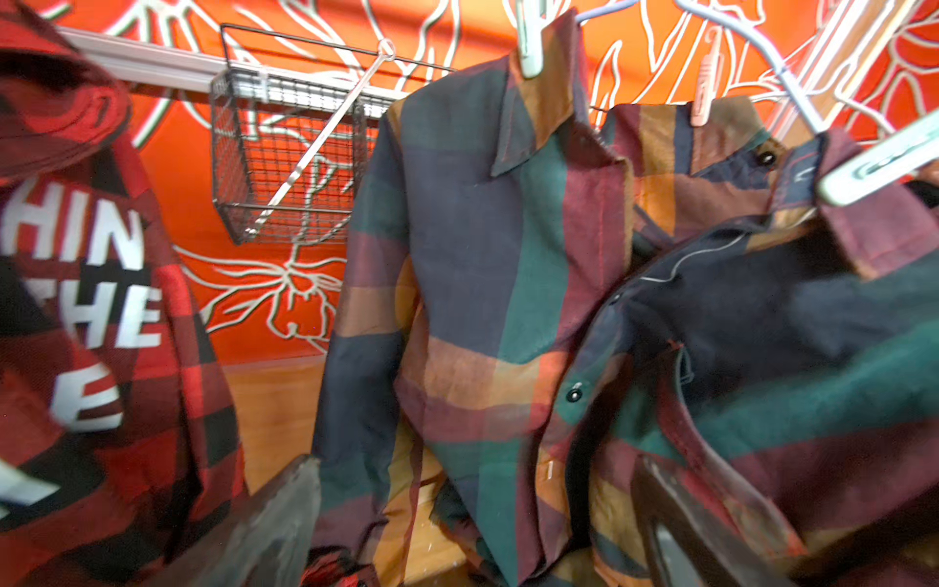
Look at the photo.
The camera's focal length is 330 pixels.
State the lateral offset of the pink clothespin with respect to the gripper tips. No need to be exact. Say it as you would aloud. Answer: right two hundred eighteen millimetres
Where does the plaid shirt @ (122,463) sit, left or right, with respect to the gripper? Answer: left
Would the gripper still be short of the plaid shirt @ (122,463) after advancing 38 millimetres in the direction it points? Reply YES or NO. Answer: YES
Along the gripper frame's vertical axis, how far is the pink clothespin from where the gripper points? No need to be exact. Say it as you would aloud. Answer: up one hundred twenty millimetres
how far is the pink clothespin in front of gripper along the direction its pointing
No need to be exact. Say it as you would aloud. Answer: two hundred ninety-two millimetres
